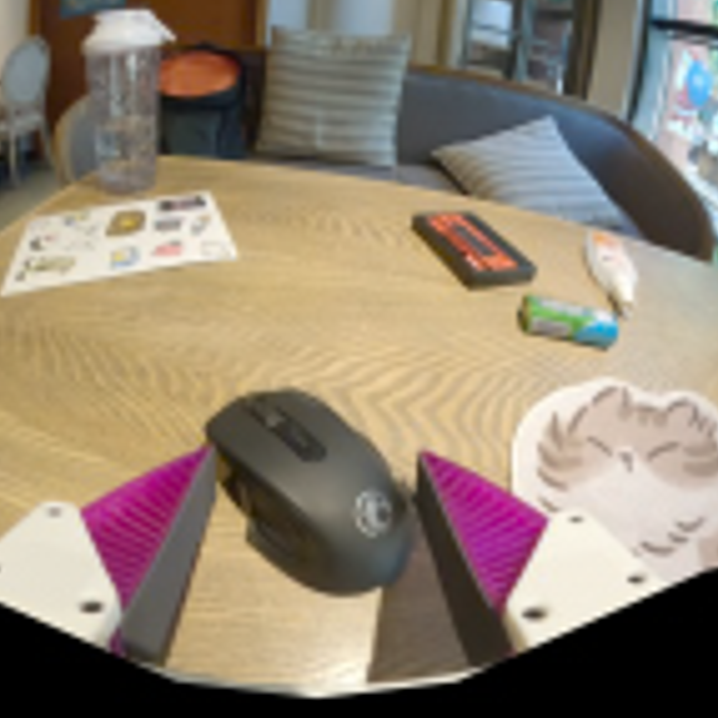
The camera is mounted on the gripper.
For the spot at column 87, row 414 and the spot at column 574, row 288, whose distance to the camera is larger?
spot at column 574, row 288
What distance is there between the spot at column 574, row 288 and the spot at column 12, row 82? [cm] Leave out the unit.
317.1
how far apart the spot at column 62, row 198 and the spot at column 369, row 133
[cm] Leave out the unit.
97.3
Tell me how far it is between the spot at column 87, row 414 and the spot at column 253, row 37. [cm] Leave out the unit.
278.3
distance from camera to the spot at column 253, row 37? [cm] Leave out the unit.
211.0
camera to the spot at column 615, row 399 distance pls
[cm] Leave out the unit.
28.4
